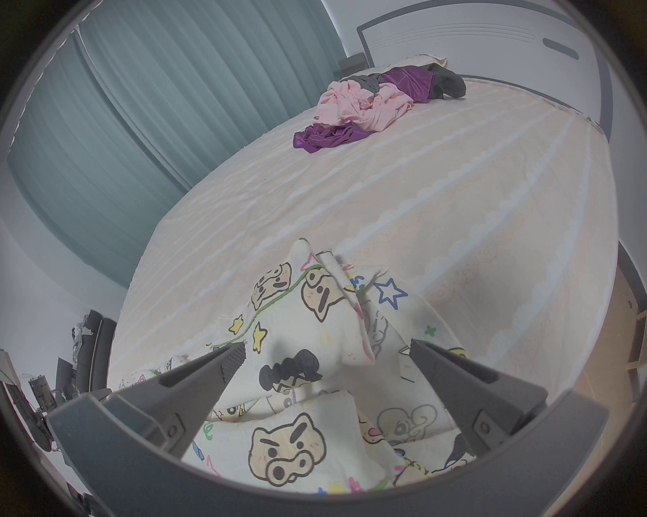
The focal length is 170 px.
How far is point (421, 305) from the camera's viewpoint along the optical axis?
11.6 centimetres

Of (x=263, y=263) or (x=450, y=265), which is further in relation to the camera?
(x=263, y=263)

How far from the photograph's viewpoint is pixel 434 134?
24.1 cm

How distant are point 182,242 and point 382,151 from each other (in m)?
0.56

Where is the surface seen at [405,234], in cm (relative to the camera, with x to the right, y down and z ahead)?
(8.2, -2.5, 16.2)

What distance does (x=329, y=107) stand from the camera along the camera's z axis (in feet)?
1.22

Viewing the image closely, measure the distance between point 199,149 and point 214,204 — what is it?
1134 mm

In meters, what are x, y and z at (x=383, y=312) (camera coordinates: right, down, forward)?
(0.047, 0.041, 0.127)

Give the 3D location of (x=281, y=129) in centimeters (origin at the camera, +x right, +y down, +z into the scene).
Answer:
(-22.2, -69.0, 77.4)

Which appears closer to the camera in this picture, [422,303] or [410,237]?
[422,303]

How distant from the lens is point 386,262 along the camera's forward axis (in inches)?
6.11

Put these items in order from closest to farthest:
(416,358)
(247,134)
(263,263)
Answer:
(416,358), (263,263), (247,134)

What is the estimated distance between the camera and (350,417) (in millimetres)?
82

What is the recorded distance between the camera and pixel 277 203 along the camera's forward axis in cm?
29.0

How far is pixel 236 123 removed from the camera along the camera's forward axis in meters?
1.05

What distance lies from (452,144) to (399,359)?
0.32m

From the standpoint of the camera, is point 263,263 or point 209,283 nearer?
point 263,263

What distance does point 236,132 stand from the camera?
3.608 ft

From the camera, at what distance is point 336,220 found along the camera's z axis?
210 mm

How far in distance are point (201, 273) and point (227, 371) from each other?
10.79 inches

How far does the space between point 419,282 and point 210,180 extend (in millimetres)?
1027

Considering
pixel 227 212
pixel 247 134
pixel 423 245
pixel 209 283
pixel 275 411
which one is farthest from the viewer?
pixel 247 134

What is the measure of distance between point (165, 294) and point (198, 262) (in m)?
0.13
